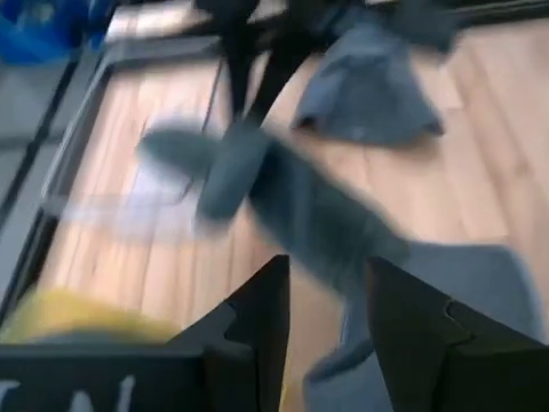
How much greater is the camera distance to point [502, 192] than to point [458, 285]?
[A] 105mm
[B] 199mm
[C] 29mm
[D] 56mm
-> D
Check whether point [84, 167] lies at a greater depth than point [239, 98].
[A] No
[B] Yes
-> B
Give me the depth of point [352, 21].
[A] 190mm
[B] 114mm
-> A
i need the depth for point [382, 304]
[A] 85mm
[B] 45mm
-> A
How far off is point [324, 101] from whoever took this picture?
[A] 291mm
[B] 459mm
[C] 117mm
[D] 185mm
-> B
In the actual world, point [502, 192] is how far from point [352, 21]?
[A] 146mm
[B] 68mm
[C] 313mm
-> C
